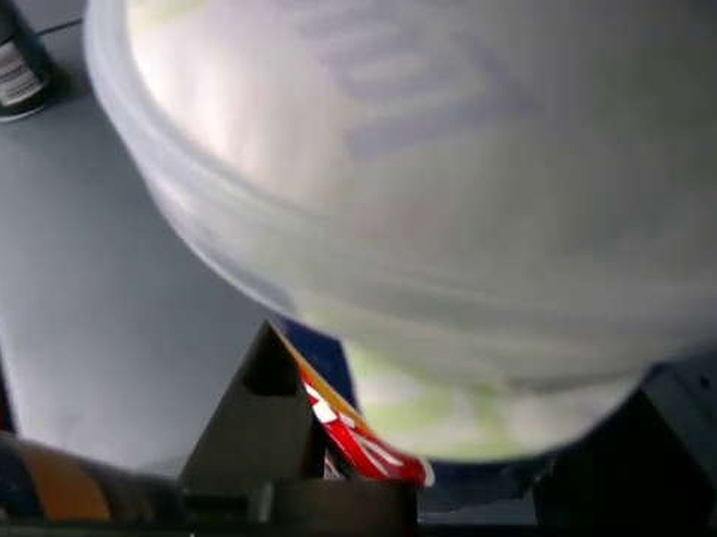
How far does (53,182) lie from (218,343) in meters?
0.16

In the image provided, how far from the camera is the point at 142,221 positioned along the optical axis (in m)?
0.29

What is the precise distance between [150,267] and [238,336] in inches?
2.69

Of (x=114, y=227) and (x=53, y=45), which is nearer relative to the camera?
(x=114, y=227)

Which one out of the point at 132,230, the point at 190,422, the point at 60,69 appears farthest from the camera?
the point at 60,69

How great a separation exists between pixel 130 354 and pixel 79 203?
0.362 ft

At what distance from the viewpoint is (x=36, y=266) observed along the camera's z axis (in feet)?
0.91

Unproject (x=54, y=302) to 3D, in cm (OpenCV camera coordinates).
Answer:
(-16.2, 1.8, 26.5)

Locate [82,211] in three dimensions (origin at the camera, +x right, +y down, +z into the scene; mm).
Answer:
(-165, -34, 296)

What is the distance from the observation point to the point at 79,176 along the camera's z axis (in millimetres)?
310

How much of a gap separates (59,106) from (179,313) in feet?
0.64

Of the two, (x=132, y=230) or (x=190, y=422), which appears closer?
(x=190, y=422)

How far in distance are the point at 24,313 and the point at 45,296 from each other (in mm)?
13

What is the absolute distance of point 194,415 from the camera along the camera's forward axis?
9.19 inches

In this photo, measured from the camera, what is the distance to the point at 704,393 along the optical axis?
220mm

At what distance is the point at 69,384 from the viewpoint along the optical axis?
24.1 cm

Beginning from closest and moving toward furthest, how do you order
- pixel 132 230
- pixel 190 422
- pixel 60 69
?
pixel 190 422 < pixel 132 230 < pixel 60 69

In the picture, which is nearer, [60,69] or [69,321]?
[69,321]

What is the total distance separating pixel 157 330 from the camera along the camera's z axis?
0.26 m

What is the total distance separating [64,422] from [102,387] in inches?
0.83

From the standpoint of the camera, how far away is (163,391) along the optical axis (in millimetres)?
240

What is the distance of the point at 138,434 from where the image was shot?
22.9cm

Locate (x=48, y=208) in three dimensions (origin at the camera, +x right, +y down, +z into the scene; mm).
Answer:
(-186, -36, 297)
